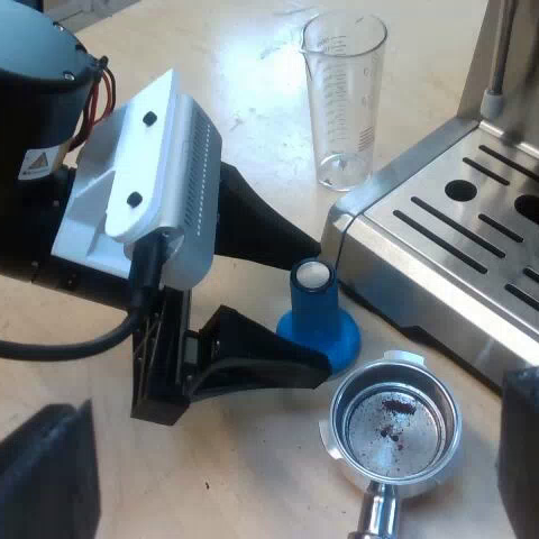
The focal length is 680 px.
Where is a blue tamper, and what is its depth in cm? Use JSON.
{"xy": [314, 325], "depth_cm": 37.7}
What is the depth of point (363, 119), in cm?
45.0
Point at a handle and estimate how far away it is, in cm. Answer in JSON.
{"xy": [377, 517], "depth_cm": 31.5}
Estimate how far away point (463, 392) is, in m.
0.389
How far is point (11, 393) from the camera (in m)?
0.410
